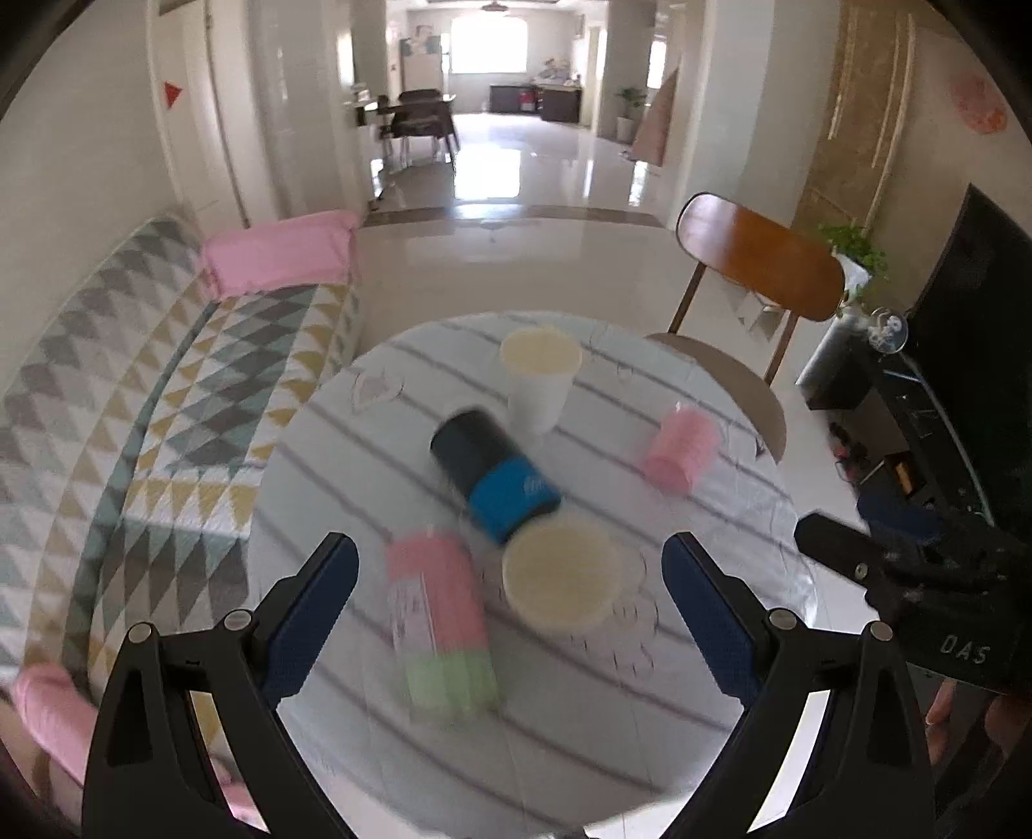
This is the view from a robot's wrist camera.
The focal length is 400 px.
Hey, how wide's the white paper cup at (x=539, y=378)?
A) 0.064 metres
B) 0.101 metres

A

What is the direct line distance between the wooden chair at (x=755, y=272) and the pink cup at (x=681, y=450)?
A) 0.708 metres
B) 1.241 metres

A

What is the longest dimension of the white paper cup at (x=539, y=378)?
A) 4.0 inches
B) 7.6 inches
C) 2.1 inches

A

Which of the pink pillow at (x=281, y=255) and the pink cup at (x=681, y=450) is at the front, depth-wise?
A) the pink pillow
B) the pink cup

B

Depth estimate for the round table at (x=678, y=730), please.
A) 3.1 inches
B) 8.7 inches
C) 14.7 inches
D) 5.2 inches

B

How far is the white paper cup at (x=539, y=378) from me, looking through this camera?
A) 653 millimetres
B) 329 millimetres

B

